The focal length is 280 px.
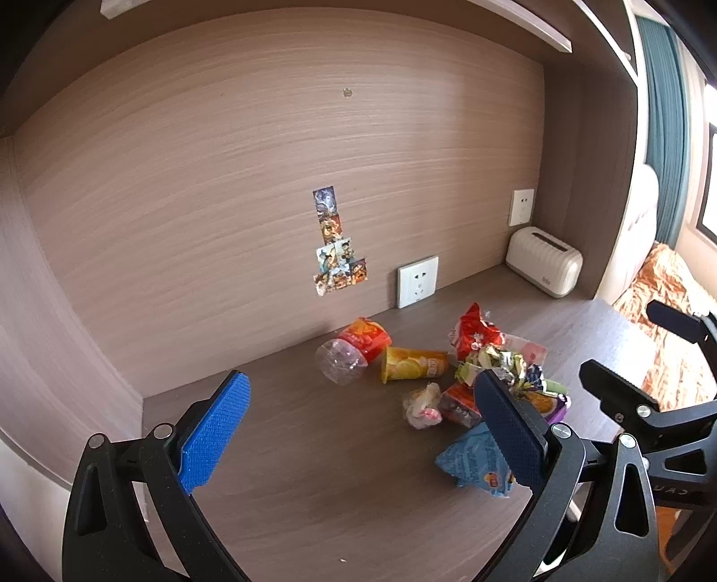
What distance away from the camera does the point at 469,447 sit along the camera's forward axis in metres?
0.235

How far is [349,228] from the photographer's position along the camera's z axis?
38.2cm

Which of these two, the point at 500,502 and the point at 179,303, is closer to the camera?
the point at 500,502

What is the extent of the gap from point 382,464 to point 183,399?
0.333 metres

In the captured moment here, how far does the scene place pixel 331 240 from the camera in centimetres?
38.0

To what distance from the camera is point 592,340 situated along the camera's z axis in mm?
384

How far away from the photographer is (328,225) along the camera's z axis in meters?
0.365

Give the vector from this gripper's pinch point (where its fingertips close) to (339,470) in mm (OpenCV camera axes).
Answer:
(-22, 169, 156)

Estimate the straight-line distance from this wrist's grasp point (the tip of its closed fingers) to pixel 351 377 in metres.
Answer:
0.262

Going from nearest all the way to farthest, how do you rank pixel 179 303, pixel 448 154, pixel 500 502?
1. pixel 500 502
2. pixel 179 303
3. pixel 448 154

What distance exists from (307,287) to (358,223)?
0.120m

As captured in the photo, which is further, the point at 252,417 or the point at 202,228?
the point at 252,417

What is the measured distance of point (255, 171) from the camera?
0.281 metres

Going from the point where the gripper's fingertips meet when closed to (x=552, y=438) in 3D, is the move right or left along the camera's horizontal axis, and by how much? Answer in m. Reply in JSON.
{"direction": "right", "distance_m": 0.059}

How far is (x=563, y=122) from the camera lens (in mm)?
372

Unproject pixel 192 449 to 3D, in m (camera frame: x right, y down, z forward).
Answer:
(-0.049, 0.044, 0.062)

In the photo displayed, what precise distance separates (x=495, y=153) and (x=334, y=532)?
62.7 cm

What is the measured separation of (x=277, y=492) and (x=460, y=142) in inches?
22.18

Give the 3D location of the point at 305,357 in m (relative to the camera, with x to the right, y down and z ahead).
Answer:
(-0.086, 0.092, 0.436)

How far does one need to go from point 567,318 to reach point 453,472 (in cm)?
40.6

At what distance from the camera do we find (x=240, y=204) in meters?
0.295

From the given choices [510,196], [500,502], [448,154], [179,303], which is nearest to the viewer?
[500,502]

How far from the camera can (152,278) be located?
0.934ft

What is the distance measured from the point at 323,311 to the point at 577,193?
23.08 inches

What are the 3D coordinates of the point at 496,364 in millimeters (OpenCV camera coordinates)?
(162, 76, 290)

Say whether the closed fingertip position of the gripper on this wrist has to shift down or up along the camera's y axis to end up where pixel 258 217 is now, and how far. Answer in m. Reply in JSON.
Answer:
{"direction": "up", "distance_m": 0.137}
